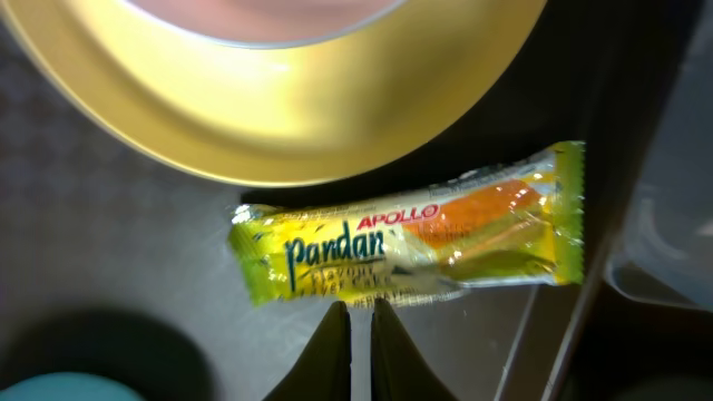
Prompt: Estimate the distance between the camera and point 499,312. (in cm) Round it. Answer in a sentence.
Response: Along the camera's viewing axis, point 499,312 is 16 cm out.

Prompt: Is the green-and-orange snack wrapper at pixel 412,241 less than 30 cm out from the lens?
Response: yes

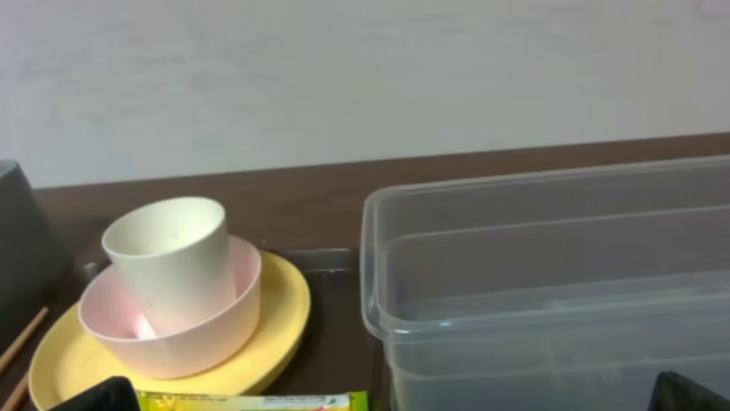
Prompt: Estimate the distance between the camera and the pink bowl at pixel 205,328. (in cm) Round it. Answer in a sentence.
Response: Along the camera's viewing axis, the pink bowl at pixel 205,328 is 31 cm out.

Prompt: Is point 420,74 less than 40 cm out from the lens?
Response: no

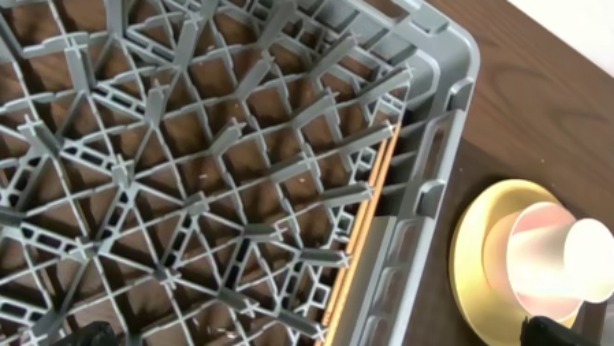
Prompt: Estimate the distance between the camera and point 505,282. (in cm) Round it. Answer in a sentence.
Response: Along the camera's viewing axis, point 505,282 is 43 cm out.

Prompt: Is point 587,226 less than 29 cm out from the lens?
Response: no

